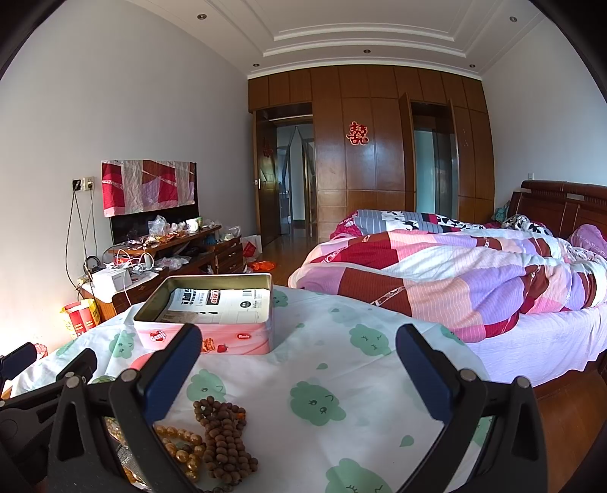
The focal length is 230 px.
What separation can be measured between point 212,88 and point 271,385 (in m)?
2.901

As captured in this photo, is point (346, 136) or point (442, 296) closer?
point (442, 296)

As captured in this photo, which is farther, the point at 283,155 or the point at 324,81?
the point at 283,155

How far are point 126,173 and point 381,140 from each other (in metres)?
2.777

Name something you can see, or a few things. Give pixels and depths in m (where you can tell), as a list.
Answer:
- patchwork quilt (455, 273): 0.518 m
- brown wooden bead string (224, 436)

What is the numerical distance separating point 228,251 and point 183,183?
70.6 centimetres

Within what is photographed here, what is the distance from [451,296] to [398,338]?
0.478 m

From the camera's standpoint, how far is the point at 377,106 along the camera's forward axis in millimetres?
2414

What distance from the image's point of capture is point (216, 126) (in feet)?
7.281

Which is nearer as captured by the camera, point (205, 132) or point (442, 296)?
point (442, 296)

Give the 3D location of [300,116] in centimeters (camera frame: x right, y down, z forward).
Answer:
(6.4, -226.3, 318.4)

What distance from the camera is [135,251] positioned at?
1.128 metres

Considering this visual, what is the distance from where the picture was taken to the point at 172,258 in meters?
1.365

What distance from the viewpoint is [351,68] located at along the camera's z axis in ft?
7.591

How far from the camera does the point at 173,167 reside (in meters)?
1.536

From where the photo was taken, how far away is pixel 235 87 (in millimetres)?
2455

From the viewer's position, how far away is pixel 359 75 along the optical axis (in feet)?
7.634

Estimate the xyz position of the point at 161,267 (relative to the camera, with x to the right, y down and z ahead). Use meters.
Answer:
(-0.801, 0.048, 1.211)
